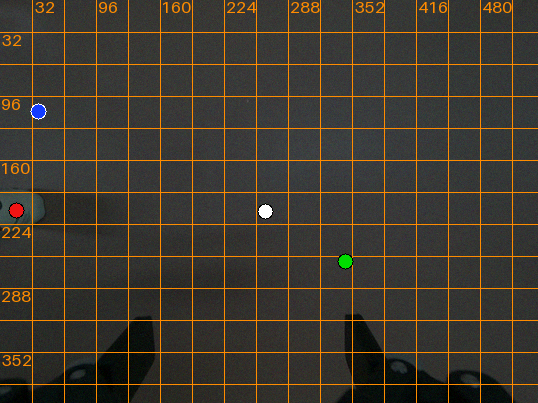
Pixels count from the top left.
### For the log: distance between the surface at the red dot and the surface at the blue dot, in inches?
7.6 inches

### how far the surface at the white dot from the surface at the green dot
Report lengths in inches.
6.9 inches

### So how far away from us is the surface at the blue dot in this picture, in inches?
23.4 inches

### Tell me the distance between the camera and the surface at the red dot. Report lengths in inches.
21.0 inches

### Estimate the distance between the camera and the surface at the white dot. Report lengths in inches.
23.8 inches

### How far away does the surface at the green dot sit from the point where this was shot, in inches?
24.0 inches

